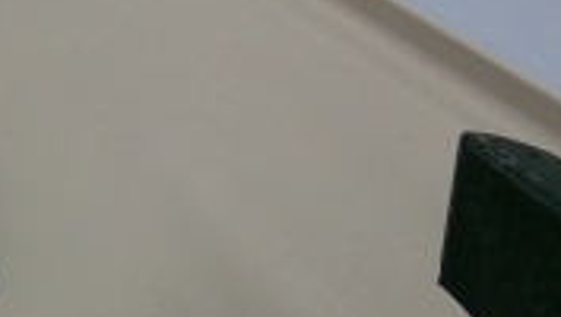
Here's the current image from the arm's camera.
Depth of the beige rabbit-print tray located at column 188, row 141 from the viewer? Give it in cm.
Its depth is about 22.0 cm.

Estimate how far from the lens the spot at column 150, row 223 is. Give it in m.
Around 0.199 m.

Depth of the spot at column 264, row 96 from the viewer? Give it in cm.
About 23.3 cm from the camera.

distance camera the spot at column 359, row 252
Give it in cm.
It's 19.5 cm away.

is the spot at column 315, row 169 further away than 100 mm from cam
Yes.

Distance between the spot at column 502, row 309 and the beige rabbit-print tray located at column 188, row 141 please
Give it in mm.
Roughly 139 mm.

